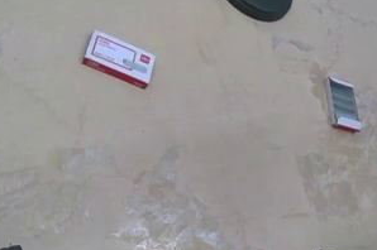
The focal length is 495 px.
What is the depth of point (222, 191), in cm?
49.7
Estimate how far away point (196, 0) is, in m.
0.593
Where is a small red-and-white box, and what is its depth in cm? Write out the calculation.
Pixel: (119, 60)
Edge pixels: (88, 45), (152, 72)
Span in pixels = sqrt((152 - 88)^2 + (72 - 45)^2) = 69 px
Actual span ≈ 6.8 cm
Distance = focal length * actual span / span in pixels = 495 * 6.8 / 69 = 48.8 cm
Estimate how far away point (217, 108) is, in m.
0.539
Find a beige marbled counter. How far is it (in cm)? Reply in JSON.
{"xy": [162, 188], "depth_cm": 46.7}
